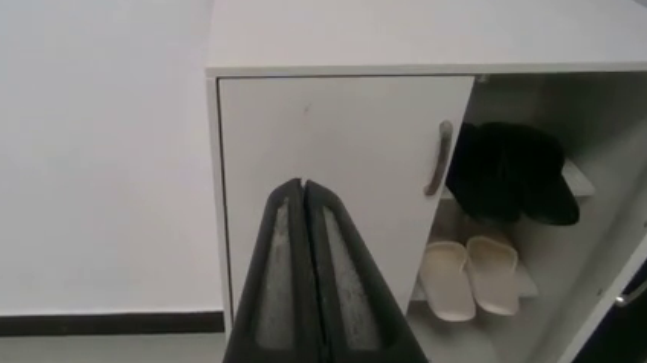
1. How far from the camera would you say the surface at (x=379, y=34) is?
A. 168 millimeters
B. 352 millimeters
C. 509 millimeters
D. 244 millimeters
C
2. How far off is the surface at (x=32, y=156) from whoever took this picture?
A. 182 millimeters
B. 90 millimeters
C. 753 millimeters
D. 370 millimeters
C
3. What is the distance between the surface at (x=577, y=290) and the surface at (x=84, y=48), measured point to point?
A. 514 millimeters
B. 748 millimeters
B
4. From the surface at (x=469, y=43), how far is the surface at (x=101, y=191)?
A. 1075 millimeters
B. 614 millimeters
B
5. In the actual world, the surface at (x=605, y=66) is how far from the surface at (x=379, y=34)?
A. 642 millimeters
B. 204 millimeters
C. 362 millimeters
B
